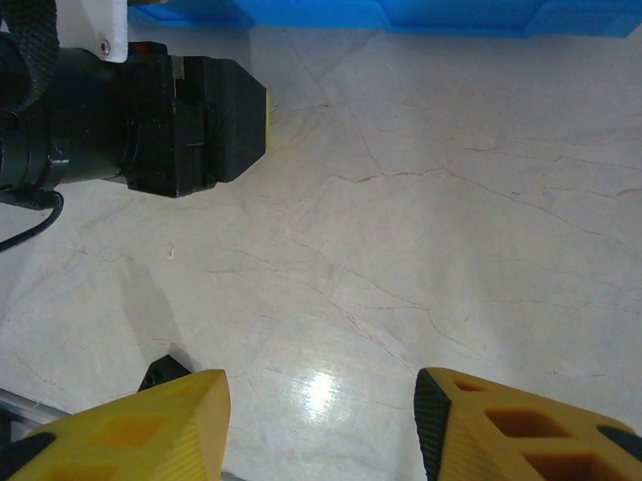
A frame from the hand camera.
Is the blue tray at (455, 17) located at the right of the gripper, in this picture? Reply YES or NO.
YES
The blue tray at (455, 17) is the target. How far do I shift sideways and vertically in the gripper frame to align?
6.9 cm to the right / 8.7 cm up
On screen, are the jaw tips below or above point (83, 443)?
above
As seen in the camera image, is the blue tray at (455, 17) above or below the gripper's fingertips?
above
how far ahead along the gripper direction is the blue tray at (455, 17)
16.4 cm
